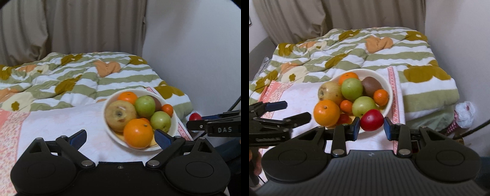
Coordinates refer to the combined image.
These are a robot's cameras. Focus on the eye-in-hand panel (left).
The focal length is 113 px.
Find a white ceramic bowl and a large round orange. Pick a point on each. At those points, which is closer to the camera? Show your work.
White ceramic bowl: pixel (175, 128), depth: about 25.3 cm
Large round orange: pixel (138, 133), depth: about 19.0 cm
Depths: 19.0 < 25.3
Closer to the camera: large round orange
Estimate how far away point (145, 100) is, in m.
0.253
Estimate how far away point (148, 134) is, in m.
0.194
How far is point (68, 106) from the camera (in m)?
0.504
